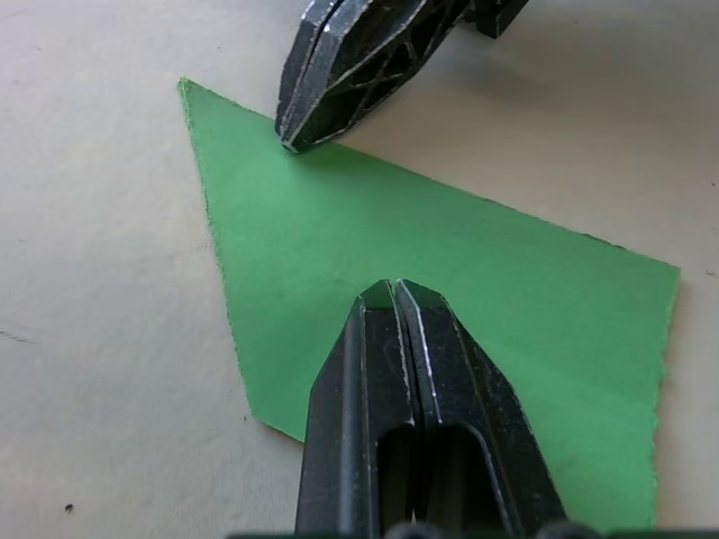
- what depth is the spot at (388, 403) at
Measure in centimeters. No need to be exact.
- 6 cm
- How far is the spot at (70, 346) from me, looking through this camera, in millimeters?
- 92 mm
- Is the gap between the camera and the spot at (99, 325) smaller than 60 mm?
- no
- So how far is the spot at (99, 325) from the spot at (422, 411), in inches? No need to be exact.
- 3 in
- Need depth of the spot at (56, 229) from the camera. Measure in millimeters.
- 102 mm
